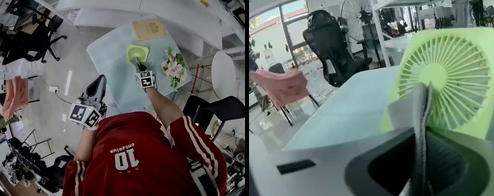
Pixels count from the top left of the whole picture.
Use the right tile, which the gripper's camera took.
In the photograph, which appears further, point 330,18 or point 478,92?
point 330,18

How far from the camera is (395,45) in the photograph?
935 millimetres

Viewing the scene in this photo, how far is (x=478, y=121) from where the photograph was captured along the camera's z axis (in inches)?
2.79

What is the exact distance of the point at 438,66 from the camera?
0.350 feet

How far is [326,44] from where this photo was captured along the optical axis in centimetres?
118.2

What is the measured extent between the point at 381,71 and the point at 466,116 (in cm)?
36.0

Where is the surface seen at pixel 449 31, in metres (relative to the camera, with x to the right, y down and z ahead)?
(0.085, -0.076, 0.097)

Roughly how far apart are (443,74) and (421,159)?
0.281 feet

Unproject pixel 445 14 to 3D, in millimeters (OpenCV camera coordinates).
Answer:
(1411, -1724, 1638)

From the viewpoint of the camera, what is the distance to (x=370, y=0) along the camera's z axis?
91.7cm

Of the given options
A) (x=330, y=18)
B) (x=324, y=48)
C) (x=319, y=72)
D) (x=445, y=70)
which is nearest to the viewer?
(x=445, y=70)

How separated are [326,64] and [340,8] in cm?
320.4

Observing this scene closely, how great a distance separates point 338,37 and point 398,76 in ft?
3.959

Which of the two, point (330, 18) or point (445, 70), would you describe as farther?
point (330, 18)

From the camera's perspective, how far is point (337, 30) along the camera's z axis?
3.634ft

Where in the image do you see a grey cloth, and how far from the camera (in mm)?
[416,128], 100 mm

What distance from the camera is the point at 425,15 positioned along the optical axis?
1742 millimetres

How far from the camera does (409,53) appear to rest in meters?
0.152
